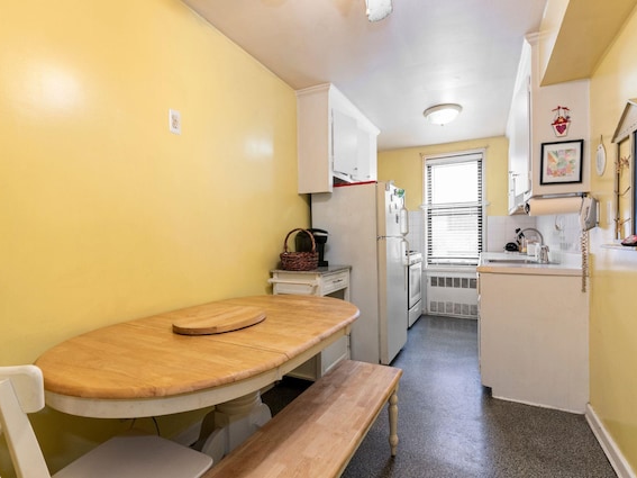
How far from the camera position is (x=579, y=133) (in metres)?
1.98

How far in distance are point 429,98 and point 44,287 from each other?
3131 millimetres

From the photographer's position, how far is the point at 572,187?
1992 millimetres

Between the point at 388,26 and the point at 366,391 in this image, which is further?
the point at 388,26

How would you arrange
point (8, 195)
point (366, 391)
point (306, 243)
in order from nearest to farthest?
point (8, 195) → point (366, 391) → point (306, 243)

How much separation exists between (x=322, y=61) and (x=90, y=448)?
2.63 metres

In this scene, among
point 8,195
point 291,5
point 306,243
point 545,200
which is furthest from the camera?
point 306,243

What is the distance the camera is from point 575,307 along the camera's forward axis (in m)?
2.00

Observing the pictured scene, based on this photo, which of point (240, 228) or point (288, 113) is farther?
point (288, 113)

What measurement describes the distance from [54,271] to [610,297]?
2.59 meters

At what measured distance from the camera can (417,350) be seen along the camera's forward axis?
3.16 metres

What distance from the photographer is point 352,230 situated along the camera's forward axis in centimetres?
282

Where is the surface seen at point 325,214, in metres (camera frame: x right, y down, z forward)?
(0.06, -0.23, 2.94)

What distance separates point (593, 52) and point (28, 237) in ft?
9.03

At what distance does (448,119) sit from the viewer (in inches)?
125

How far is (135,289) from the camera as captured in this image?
152 cm

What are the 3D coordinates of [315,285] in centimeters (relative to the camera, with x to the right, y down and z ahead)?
(-3, 34, 233)

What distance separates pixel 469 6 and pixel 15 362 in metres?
2.68

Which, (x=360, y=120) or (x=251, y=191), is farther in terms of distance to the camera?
(x=360, y=120)

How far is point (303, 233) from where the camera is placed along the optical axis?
8.87ft

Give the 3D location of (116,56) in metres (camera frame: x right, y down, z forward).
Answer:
(-0.93, -0.84, 1.44)

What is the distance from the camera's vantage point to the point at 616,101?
160 centimetres

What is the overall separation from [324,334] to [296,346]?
18 centimetres
